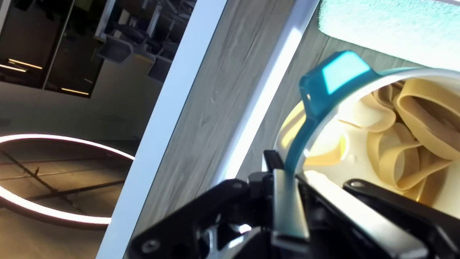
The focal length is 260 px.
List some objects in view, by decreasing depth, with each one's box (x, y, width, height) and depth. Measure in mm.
gray chair: [97, 24, 51, 40]; 3681 mm
ring light: [0, 134, 134, 93]; 2630 mm
beige rubber band: [362, 94, 34, 38]; 158 mm

